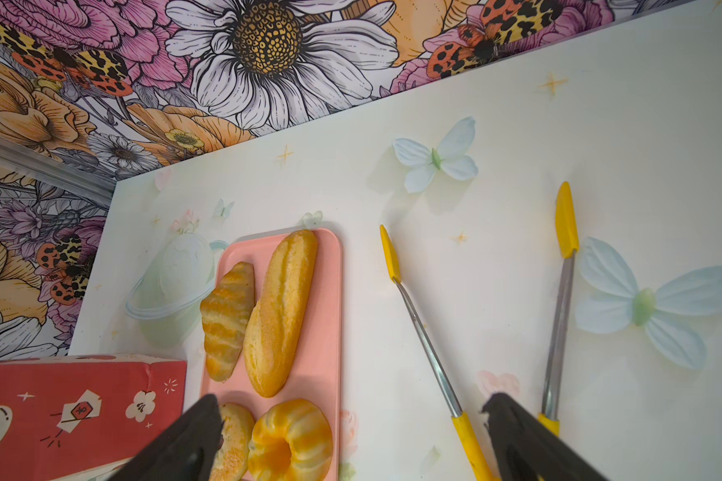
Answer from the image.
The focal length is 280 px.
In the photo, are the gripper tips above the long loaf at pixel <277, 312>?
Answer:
no
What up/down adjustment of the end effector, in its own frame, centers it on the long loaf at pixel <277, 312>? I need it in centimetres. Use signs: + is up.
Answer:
-12.9
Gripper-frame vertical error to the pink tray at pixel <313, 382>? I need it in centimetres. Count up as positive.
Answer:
-20.2
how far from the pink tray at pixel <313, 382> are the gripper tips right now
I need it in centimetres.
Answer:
26.9
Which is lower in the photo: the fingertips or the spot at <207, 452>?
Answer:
the spot at <207, 452>
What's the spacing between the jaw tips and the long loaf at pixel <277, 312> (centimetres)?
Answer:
25.8
